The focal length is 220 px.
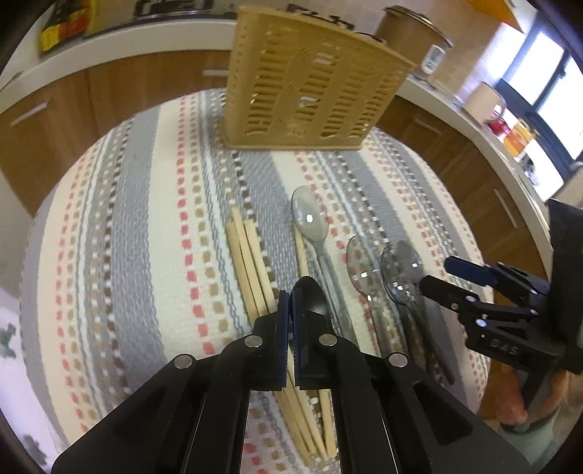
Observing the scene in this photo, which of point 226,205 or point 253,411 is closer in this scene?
point 253,411

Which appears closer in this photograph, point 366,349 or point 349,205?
point 366,349

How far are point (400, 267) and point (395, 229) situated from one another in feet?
0.148

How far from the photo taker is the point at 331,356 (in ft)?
0.238

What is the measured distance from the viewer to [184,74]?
10.41 inches

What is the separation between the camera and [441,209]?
0.278 metres

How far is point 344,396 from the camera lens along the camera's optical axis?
52mm

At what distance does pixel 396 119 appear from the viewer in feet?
1.508

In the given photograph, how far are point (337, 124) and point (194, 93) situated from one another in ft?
0.669

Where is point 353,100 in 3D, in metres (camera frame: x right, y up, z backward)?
(0.065, 0.147, -0.195)

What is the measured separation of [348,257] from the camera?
18.9 cm

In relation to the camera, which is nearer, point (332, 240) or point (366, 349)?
point (366, 349)

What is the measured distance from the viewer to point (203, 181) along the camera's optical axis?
0.185 metres

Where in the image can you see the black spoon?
[310,295]

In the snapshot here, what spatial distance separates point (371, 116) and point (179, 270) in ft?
0.840

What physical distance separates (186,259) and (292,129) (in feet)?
0.532

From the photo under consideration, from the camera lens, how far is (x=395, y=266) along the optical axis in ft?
0.656

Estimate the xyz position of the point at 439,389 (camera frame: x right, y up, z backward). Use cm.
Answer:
(4.7, -4.7, -4.8)
